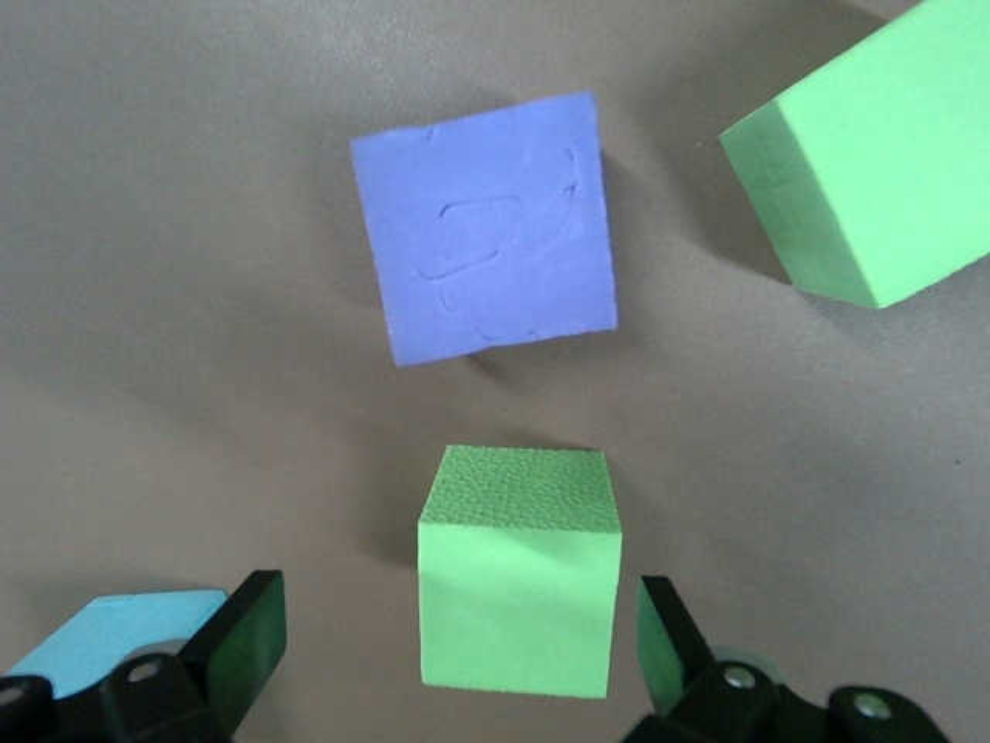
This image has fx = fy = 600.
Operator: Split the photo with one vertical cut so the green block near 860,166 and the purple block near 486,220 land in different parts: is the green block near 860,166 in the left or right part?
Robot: right
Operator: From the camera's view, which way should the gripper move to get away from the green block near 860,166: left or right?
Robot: left
